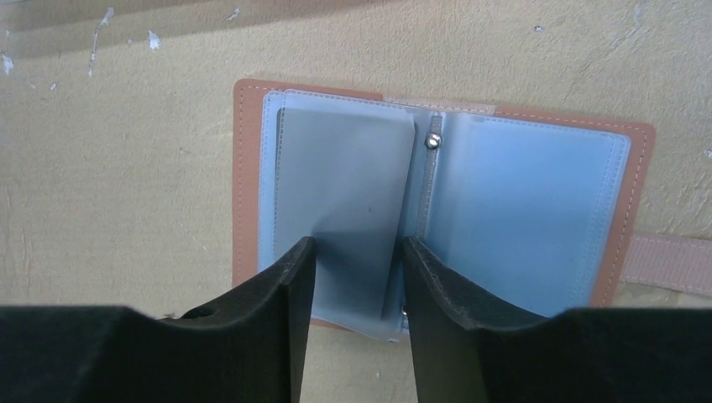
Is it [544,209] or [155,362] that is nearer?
[155,362]

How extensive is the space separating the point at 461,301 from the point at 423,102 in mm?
87

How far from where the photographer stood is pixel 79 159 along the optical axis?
6.53 inches

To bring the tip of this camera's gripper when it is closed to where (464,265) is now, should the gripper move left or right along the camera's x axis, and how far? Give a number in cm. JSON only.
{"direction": "right", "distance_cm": 4.4}

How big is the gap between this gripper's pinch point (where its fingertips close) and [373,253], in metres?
0.009

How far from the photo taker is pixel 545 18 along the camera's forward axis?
0.132 meters

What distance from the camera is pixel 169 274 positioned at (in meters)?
0.173

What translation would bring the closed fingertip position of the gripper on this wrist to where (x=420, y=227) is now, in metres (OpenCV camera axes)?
(0.025, -0.007, 0.002)

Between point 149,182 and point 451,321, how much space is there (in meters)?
0.153

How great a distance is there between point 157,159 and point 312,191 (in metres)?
0.072

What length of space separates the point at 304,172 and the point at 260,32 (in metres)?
0.058

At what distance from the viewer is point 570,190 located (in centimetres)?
14.3

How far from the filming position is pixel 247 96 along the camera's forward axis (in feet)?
0.495

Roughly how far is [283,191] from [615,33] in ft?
0.457

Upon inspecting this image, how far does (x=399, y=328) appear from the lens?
16.4 centimetres

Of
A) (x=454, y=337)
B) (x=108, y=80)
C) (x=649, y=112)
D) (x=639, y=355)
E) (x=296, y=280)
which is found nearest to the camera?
(x=639, y=355)

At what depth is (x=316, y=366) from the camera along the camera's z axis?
0.174 metres

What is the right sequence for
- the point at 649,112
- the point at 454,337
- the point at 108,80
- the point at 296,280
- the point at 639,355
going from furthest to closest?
the point at 108,80
the point at 649,112
the point at 296,280
the point at 454,337
the point at 639,355

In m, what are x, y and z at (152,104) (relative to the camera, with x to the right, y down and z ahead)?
(-0.091, -0.045, 0.156)

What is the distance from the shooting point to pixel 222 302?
8.2 cm

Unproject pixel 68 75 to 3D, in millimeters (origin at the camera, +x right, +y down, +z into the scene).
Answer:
(-129, -58, 158)

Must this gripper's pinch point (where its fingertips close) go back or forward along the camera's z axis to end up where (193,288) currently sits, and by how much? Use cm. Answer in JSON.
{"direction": "forward", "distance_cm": 2.3}

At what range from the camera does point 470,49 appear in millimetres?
137

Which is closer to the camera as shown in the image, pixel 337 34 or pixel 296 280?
pixel 296 280

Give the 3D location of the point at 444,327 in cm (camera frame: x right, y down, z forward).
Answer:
(1.6, 2.4, 7.1)

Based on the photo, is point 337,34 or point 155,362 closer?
point 155,362
